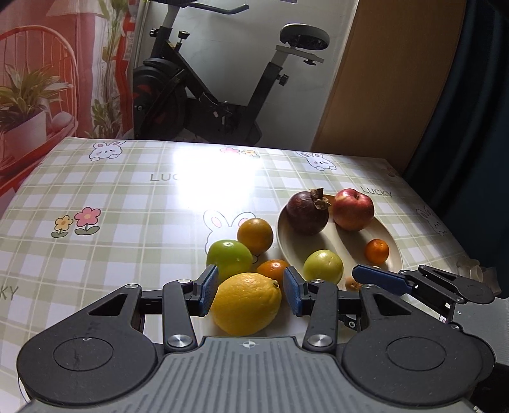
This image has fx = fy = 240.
In terms of width, is the dark purple fruit @ (307, 214) larger than 0.1 metres?
Answer: No
Which way across the photo must the green apple @ (229, 259) be dragged so that it reaches the small tangerine @ (377, 251)? Answer right or left.
Answer: right
relative to the red apple @ (353, 210), is the lemon @ (247, 303) down or up in the photo
Answer: down
If the robot picked up the beige plate @ (394, 251), which horizontal direction would it need to carry it to reach the lemon @ (247, 303)?
Answer: left
To reach where the beige plate @ (394, 251) sits, must the lemon @ (247, 303) move closer to the camera or farther from the camera?
Answer: farther
If the green apple @ (229, 259) stays put, which way does the red apple @ (353, 210) go to reach it, right or left?
Answer: left
